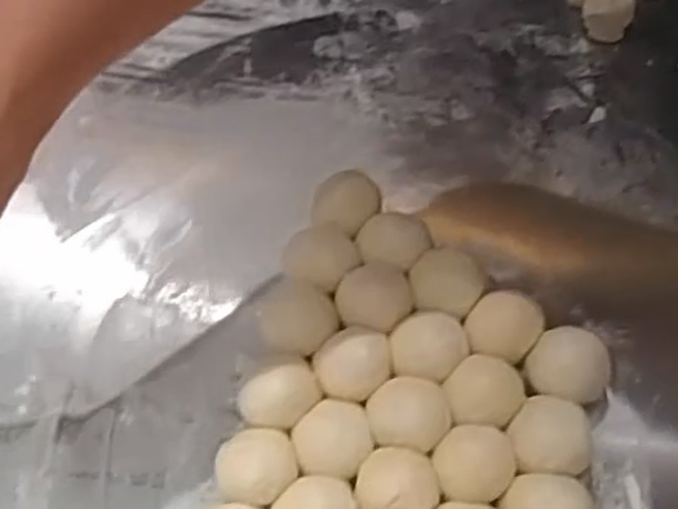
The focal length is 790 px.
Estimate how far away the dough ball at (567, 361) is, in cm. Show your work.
Endpoints: (523, 367), (611, 367)
Real size ≈ 4.8 cm
Size in the image = 611 - 523 = 88 px
Depth = focal length · real size / size in the image = 790 · 4.8 / 88 = 43.1 cm
